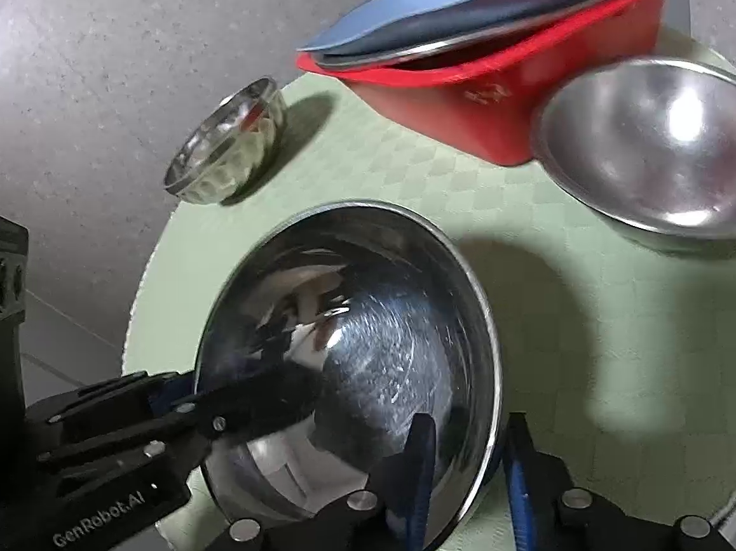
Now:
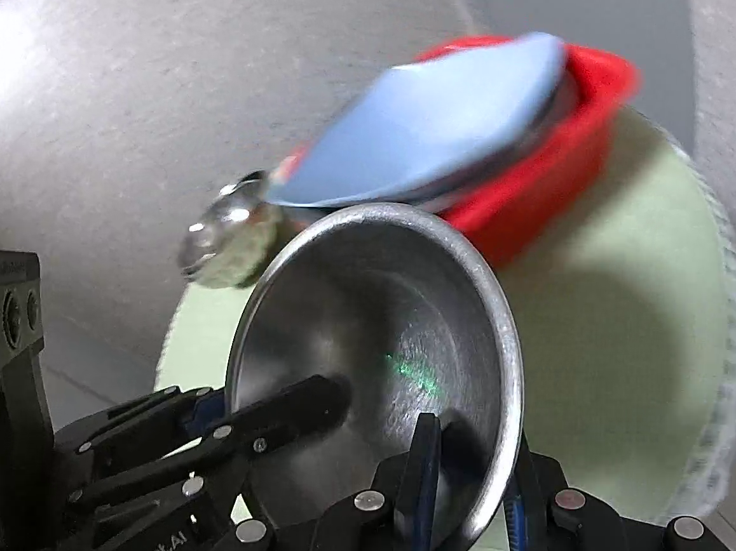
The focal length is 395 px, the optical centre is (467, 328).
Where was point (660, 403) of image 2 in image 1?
out of view
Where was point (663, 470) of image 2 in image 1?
out of view
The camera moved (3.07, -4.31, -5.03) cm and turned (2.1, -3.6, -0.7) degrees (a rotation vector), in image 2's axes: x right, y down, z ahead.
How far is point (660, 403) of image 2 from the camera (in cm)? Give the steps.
In image 1: out of view, so can't triangulate
Estimated depth ≈ 15.8 cm
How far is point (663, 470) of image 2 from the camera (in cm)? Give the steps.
In image 1: out of view, so can't triangulate
Estimated depth ≈ 14.4 cm
